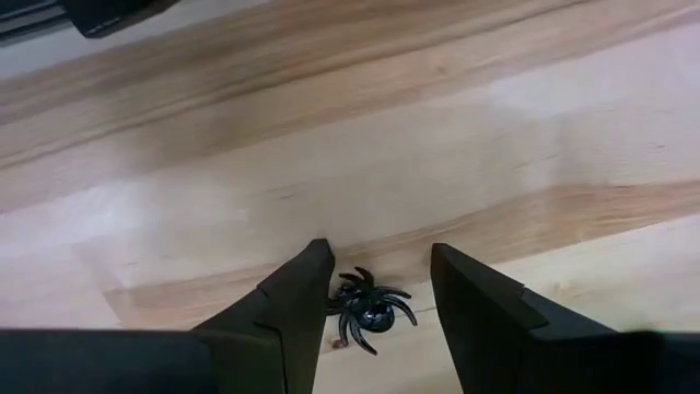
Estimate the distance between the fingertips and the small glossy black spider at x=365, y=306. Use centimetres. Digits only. 1.5
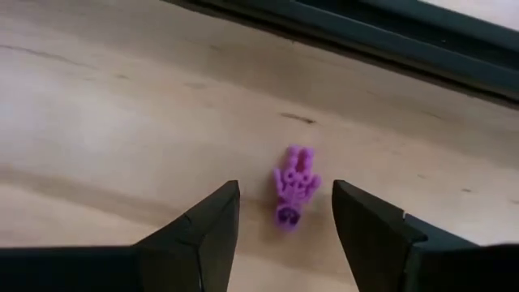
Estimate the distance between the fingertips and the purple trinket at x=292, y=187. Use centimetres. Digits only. 0.4
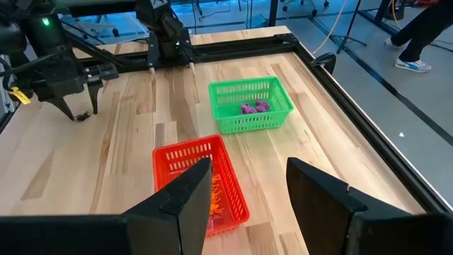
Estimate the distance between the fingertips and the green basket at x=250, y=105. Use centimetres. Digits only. 41.4
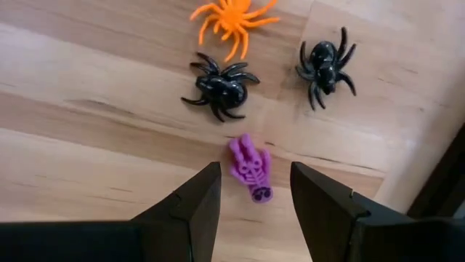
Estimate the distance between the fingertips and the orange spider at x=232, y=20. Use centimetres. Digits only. 6.5
